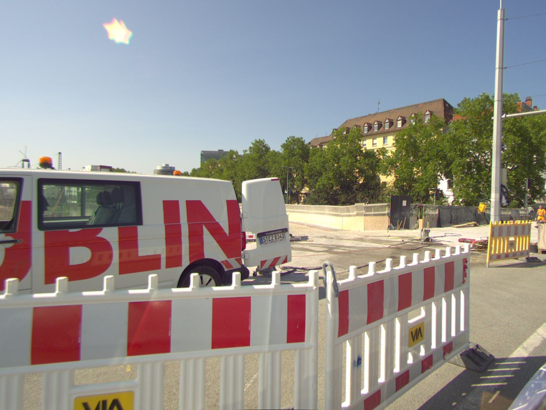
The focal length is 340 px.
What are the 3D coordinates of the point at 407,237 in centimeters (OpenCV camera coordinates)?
(616, 142, 1535)

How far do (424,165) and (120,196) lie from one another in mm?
51625

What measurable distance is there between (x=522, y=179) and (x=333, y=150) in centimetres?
3089

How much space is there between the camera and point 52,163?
4209 mm

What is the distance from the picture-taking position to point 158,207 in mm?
4710

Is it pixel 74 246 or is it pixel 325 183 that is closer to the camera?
pixel 74 246

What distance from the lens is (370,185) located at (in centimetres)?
6021

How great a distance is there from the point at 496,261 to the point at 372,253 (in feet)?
11.1

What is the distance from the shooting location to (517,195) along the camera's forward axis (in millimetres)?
42160

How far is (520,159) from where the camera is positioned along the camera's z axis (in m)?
41.6

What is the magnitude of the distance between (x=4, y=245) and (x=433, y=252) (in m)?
11.0

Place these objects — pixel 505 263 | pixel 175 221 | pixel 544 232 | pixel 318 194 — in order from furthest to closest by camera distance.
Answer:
1. pixel 318 194
2. pixel 544 232
3. pixel 505 263
4. pixel 175 221

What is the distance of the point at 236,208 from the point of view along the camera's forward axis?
216 inches

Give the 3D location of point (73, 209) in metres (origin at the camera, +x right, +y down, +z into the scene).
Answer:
(-2.37, 0.05, 4.07)

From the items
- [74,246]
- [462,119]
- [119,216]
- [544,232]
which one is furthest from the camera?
[462,119]

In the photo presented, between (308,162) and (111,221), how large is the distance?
221 feet

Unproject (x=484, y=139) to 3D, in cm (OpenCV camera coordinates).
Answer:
(2713, -803, 4281)

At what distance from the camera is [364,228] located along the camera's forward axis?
2193 cm

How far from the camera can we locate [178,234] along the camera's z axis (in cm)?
479

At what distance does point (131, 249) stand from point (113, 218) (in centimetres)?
51

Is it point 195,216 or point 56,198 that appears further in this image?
point 195,216

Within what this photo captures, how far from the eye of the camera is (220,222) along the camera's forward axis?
5.26 m

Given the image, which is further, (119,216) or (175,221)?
(175,221)
